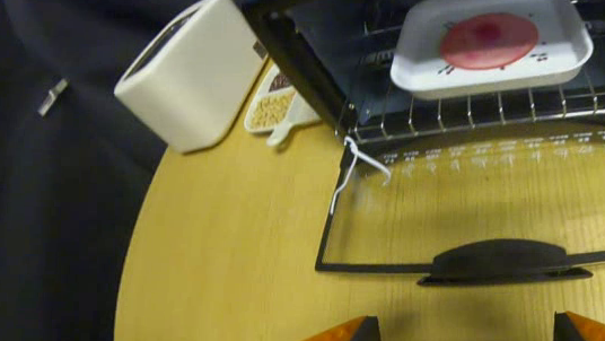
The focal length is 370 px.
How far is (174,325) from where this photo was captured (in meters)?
0.418

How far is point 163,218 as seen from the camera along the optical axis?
55.3cm

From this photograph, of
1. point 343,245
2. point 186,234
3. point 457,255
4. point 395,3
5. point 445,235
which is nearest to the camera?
point 457,255

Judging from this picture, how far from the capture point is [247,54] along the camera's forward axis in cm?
54.8

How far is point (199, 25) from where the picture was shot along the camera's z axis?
0.471 metres

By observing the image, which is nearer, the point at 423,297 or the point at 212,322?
the point at 423,297

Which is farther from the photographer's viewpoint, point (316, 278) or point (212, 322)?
point (212, 322)

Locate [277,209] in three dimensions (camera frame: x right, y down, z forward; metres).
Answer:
(-0.029, 0.046, 0.400)

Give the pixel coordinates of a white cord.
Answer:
[376,164]

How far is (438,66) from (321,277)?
228 mm

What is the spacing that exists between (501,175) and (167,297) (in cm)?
44.2

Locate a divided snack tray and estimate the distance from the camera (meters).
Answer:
(279,99), 0.479 meters

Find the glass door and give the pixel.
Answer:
[515, 197]

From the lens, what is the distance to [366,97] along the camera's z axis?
0.341 metres

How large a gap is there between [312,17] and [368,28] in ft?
0.396

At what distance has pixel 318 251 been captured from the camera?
31.5 centimetres

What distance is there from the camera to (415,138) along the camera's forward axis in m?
0.304

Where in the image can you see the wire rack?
[482,113]

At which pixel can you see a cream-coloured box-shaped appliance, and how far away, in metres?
(189,71), 0.474 metres

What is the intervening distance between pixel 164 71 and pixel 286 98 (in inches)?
6.83

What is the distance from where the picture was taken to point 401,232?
29.3cm

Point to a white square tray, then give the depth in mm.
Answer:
(492, 42), 250 mm

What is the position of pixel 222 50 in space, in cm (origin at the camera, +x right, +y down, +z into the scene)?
(-13.1, -19.0, 51.0)
